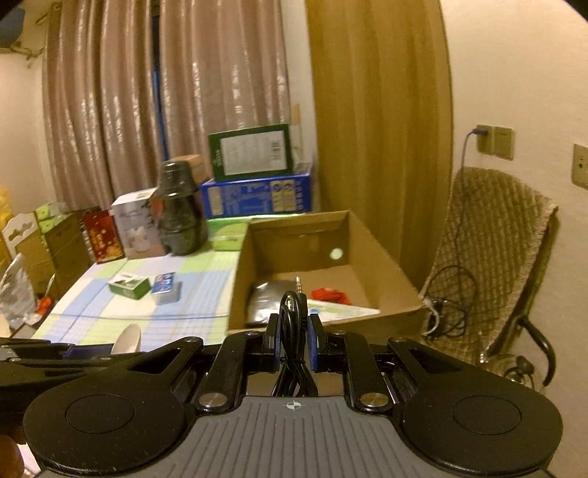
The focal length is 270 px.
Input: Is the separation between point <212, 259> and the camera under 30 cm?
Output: No
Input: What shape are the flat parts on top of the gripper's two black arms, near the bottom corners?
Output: They are round, like discs.
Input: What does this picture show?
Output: It shows a black gripper with a bundled cable between its jaws, in front of a table cluttered with boxes.
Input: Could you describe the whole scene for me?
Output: A table with a checked cloth stands in a room with long curtains, and it holds an open cardboard box, several smaller boxes and a dark, shiny container. A black gripper fills the bottom of the view, with a bundle of black cable between its jaws. On the right, a woven chair sits near the wall with cables hanging over it.
